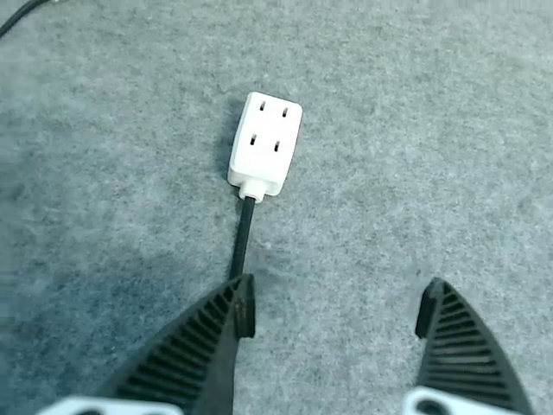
Which lies at the greater depth: the grey carpet at pixel (449, 130) or the loose socket block at pixel (265, 145)?
The grey carpet.
Between the grey carpet at pixel (449, 130) and the loose socket block at pixel (265, 145), what's the distance? Measure in cm.
About 13.0 cm.
The surface at (312, 13) nearer to the lens than the surface at (402, 391)? Write 1 for yes and 0 for no.
0
From this vantage point, how far off is the surface at (57, 113)? Measure in cm.
About 20.0 cm.
Figure out whether the surface at (38, 42) or the surface at (53, 194) is nearer the camera.
The surface at (53, 194).
